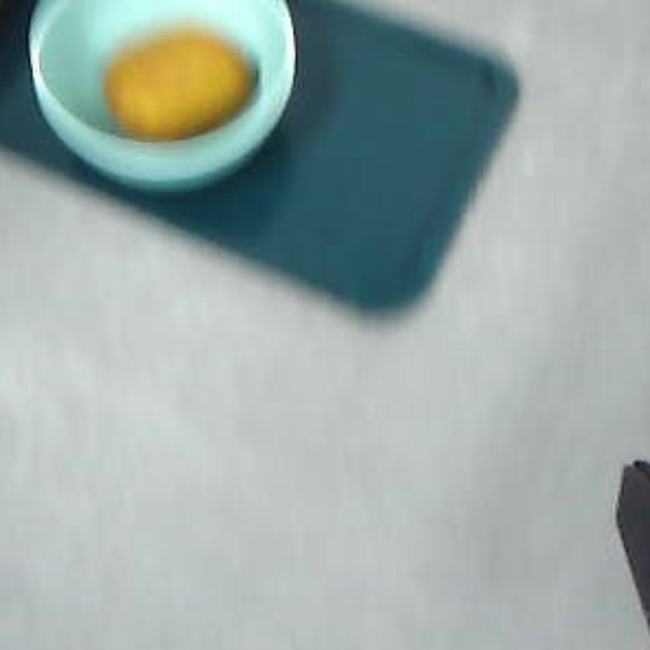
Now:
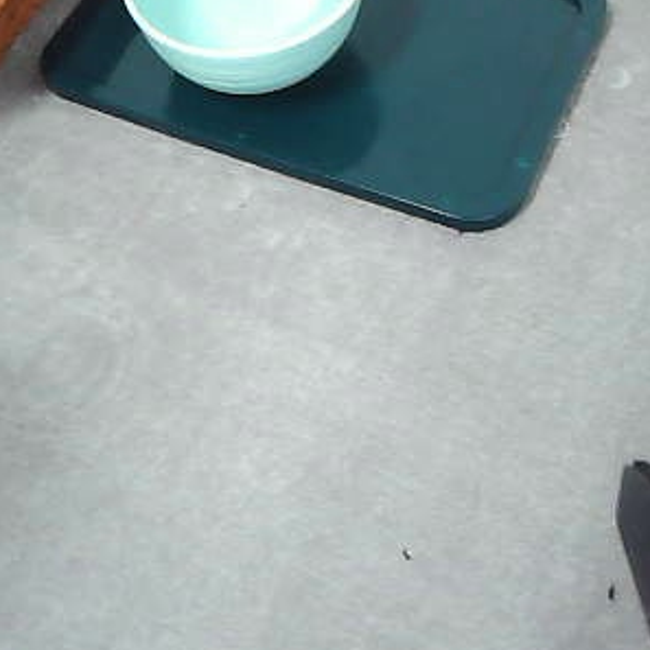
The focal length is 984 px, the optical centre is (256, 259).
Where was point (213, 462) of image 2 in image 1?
[116, 555]
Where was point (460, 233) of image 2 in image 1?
[364, 316]
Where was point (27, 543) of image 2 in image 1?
out of view
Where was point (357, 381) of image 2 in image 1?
[258, 475]
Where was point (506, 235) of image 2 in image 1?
[407, 321]
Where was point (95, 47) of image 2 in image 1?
out of view
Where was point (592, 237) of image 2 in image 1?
[485, 334]
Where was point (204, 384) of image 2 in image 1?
[109, 471]
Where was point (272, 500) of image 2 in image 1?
[172, 595]
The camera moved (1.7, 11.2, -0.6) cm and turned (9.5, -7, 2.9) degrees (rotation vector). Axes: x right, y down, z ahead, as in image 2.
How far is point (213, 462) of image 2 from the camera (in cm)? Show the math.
Same point in image 1: (116, 555)
Lens distortion: small
Without the rotation = (116, 555) rotated by (-9.5, 7, -2.9) degrees = (252, 745)
Disparity in y = 745 - 462 = 283 px
Pixels from centre = 745 - 259 = 486 px
Depth = (focal length × move down - pixels from centre × move ahead) / disparity = (984 × 11.2 - 486 × (-0.6)) / 283 = (11020.8 - (-291.6)) / 283 = 11312.4 / 283 = 40.0 cm
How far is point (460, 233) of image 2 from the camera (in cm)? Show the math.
Same point in image 1: (364, 316)
Lens distortion: small
Without the rotation = (364, 316) rotated by (-9.5, 7, -2.9) degrees = (499, 477)
Disparity in y = 477 - 233 = 244 px
Pixels from centre = 477 - 259 = 218 px
Depth = (focal length × move down - pixels from centre × move ahead) / disparity = (984 × 11.2 - 218 × (-0.6)) / 244 = (11020.8 - (-130.8)) / 244 = 11151.6 / 244 = 45.7 cm
